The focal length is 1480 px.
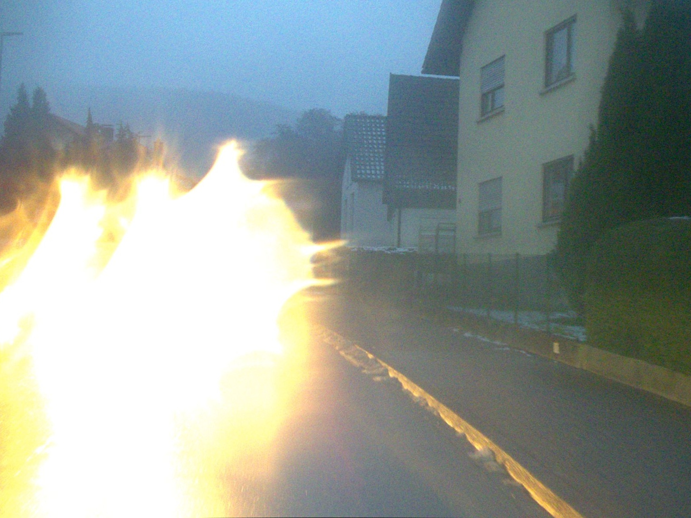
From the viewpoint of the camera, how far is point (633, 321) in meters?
15.7

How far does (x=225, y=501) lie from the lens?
873 cm

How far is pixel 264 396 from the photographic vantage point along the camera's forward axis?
14.7 m

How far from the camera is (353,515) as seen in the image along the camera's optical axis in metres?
8.38

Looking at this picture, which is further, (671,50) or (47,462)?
(671,50)

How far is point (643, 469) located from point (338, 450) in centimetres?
252

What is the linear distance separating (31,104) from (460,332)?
55.0 meters

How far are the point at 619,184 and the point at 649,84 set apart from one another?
5.86ft

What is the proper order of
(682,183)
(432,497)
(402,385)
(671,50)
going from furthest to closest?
(671,50) > (682,183) > (402,385) > (432,497)

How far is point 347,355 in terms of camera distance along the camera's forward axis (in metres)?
20.1

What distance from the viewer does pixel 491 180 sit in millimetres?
35818

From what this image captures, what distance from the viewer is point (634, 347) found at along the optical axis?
51.8 ft

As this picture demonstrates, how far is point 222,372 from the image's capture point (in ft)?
56.3

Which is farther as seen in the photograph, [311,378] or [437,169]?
[437,169]

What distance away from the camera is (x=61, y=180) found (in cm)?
7233

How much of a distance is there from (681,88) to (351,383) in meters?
8.26

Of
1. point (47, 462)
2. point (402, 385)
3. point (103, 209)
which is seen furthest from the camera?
point (103, 209)

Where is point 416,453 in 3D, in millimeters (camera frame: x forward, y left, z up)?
(10867, -520, -1415)

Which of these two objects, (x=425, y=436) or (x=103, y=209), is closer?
(x=425, y=436)

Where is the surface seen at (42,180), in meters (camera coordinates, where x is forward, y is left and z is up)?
(75.31, 15.50, 3.98)

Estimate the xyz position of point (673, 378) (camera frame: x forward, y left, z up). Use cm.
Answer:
(1433, -316, -115)

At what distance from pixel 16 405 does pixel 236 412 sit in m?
2.02

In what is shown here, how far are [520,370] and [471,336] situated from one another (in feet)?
21.4
